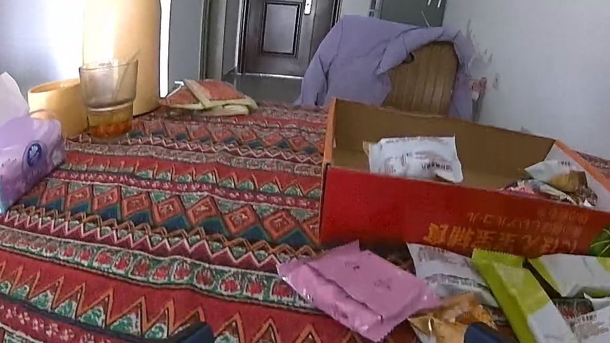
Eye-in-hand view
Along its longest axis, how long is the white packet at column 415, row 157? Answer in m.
roughly 0.075 meters
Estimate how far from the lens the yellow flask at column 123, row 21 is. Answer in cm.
roughly 47.9 centimeters
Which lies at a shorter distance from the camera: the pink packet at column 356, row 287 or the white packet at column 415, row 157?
the pink packet
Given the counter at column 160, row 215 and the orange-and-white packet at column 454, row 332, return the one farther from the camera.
the counter
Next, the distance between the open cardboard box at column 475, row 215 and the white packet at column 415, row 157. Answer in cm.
roughly 7.0 centimeters
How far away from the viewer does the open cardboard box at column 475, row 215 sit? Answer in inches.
roughly 12.2 inches
